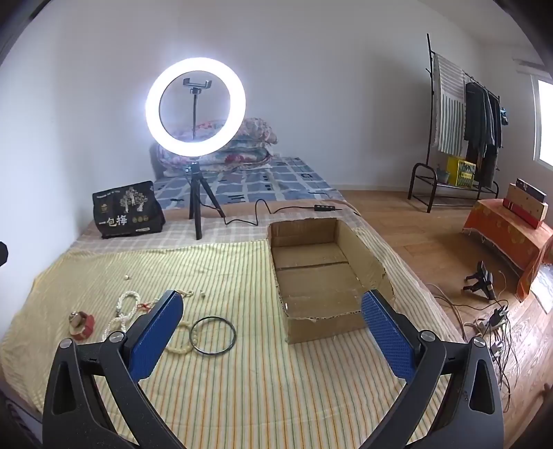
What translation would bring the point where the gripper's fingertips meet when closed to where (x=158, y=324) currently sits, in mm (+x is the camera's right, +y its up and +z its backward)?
(-49, -4, 55)

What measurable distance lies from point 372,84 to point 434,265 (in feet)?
5.138

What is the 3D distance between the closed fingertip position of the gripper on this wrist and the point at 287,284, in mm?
253

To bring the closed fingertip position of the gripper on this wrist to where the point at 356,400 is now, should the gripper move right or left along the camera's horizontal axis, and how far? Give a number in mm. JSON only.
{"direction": "right", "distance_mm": 102}

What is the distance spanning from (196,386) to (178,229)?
0.457 m

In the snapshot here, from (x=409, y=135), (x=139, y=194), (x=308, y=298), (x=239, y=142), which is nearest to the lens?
(x=308, y=298)

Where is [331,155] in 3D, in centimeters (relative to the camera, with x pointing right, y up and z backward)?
(51.7, 64.7, -173.6)

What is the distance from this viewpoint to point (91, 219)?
601mm

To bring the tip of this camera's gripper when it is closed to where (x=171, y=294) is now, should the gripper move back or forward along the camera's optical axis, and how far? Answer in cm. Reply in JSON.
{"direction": "back", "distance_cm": 3.7}

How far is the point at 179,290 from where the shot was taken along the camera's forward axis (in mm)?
353

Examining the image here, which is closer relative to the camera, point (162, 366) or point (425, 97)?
point (162, 366)

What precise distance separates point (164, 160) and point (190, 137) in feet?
2.676

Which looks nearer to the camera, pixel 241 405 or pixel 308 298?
pixel 241 405

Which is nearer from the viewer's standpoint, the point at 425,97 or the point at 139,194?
the point at 139,194

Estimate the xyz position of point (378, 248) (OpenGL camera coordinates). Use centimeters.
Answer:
(25.2, -4.4, -45.7)

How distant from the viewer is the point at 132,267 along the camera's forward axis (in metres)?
0.411

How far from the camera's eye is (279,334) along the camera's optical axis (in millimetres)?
287

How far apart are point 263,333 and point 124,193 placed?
54.3 centimetres

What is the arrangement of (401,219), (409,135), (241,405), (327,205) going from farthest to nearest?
(409,135) > (401,219) > (327,205) > (241,405)

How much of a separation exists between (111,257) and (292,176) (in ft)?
3.138

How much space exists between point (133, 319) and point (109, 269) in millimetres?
198

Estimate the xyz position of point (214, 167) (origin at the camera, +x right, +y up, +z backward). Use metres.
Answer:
(-0.351, 0.380, -1.231)

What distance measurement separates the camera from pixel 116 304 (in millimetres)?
307

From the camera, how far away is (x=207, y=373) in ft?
0.740

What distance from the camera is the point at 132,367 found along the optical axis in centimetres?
5.0

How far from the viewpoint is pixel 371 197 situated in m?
1.741

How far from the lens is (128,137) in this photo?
32.63 inches
